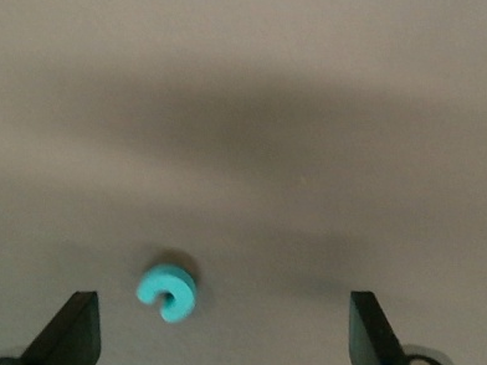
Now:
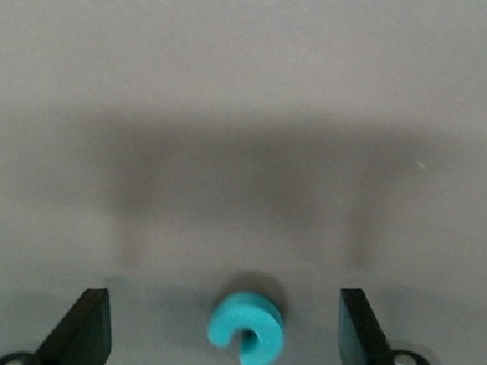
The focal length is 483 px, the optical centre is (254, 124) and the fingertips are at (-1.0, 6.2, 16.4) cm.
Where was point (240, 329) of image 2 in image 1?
[162, 291]
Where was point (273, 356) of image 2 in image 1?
[186, 311]
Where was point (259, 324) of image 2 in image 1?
[176, 289]
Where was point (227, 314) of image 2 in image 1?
[153, 280]
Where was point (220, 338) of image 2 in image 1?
[146, 297]
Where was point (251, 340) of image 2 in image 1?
[170, 299]
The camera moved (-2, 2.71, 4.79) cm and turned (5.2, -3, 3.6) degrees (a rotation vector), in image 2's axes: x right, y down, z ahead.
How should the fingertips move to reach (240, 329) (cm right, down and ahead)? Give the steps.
Same point in image 1: (162, 291)
Lens distortion: small
Corrected for the turn = (162, 291) rotated by (-5.2, 3, -3.6) degrees = (197, 345)
Parallax in x = 197 - 240 = -43 px
Pixels from centre = 197 - 254 = -57 px
Depth = (focal length * move right - pixels from centre * move ahead) / parallax = (483 * (-2) - (-57) * 4.79) / (-43) = (-966 - (-273.03)) / (-43) = -692.97 / (-43) = 16.1 cm
Right of the camera = (x - centre x) * depth / focal length = (240 - 254) * 16.1 / 483 = -0.5 cm
Down from the camera = (y - centre y) * depth / focal length = (329 - 124) * 16.1 / 483 = 6.8 cm
Offset = (right, down, depth) - fingertips = (-0.5, 6.8, 16.1) - (-1.0, 6.2, 16.4) = (0.5, 0.6, -0.3) cm
Would closing now pinch that exact spot? yes
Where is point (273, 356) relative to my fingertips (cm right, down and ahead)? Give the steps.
Same point in image 1: (186, 311)
Lens distortion: small
Corrected for the turn = (186, 311) rotated by (-5.2, 3, -3.6) degrees = (223, 365)
Parallax in x = 223 - 273 = -50 px
Pixels from centre = 223 - 254 = -31 px
Depth = (focal length * move right - pixels from centre * move ahead) / parallax = (483 * (-2) - (-31) * 4.79) / (-50) = (-966 - (-148.49)) / (-50) = -817.51 / (-50) = 16.4 cm
Right of the camera = (x - centre x) * depth / focal length = (273 - 254) * 16.4 / 483 = 0.6 cm
Down from the camera = (y - centre y) * depth / focal length = (356 - 124) * 16.4 / 483 = 7.9 cm
Offset = (right, down, depth) - fingertips = (0.6, 7.9, 16.4) - (-1.0, 6.2, 16.4) = (1.6, 1.7, 0.0) cm
Would closing now pinch that exact spot? maybe
